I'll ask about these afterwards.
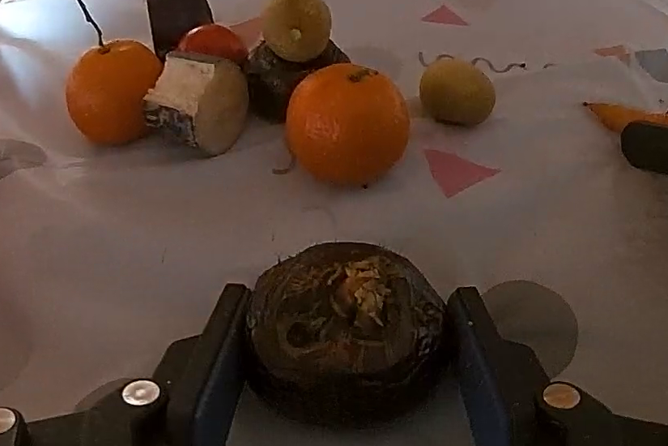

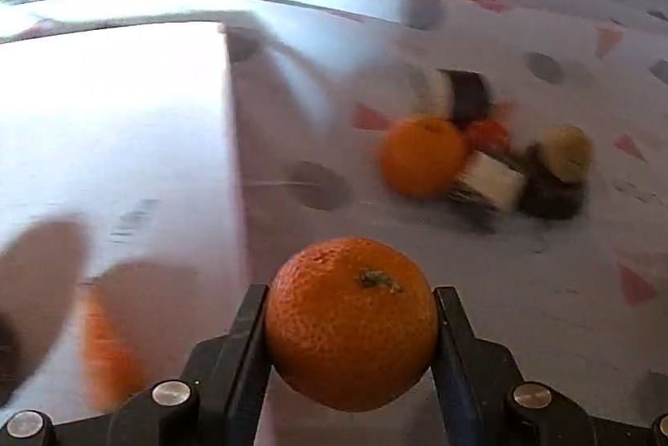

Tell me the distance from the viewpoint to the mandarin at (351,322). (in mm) 94
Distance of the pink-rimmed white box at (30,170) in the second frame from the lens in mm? 209
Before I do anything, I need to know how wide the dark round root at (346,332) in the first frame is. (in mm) 43
